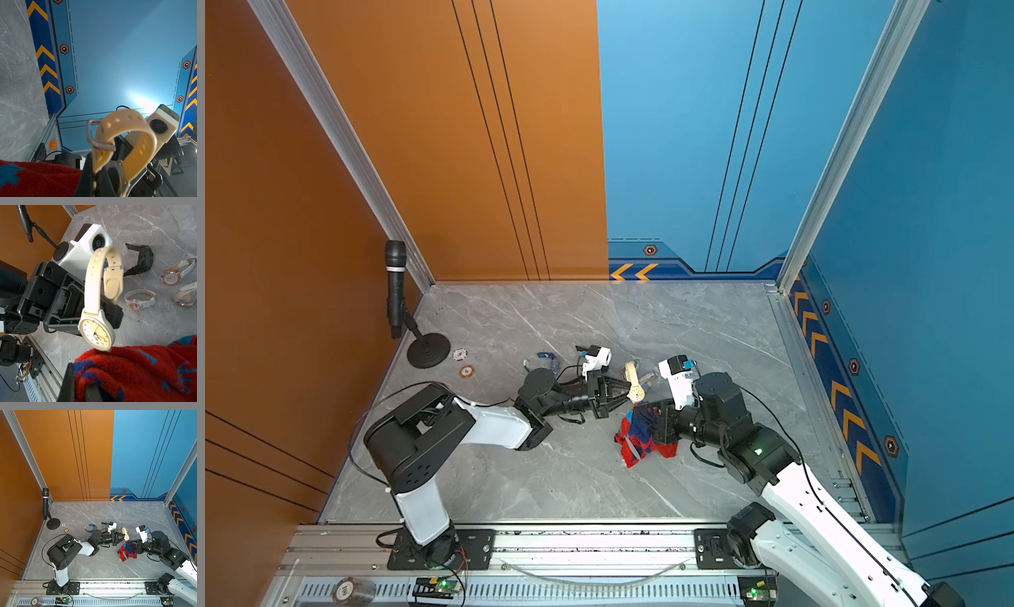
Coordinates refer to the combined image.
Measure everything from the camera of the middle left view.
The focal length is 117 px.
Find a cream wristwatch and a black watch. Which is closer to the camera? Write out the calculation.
Cream wristwatch: pixel (92, 304), depth: about 8.7 cm
Black watch: pixel (145, 258), depth: about 28.1 cm
Comparison: 8.7 < 28.1
Closer to the camera: cream wristwatch
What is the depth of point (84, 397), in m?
0.066
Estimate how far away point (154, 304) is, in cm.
27.3
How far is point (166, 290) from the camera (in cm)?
26.8
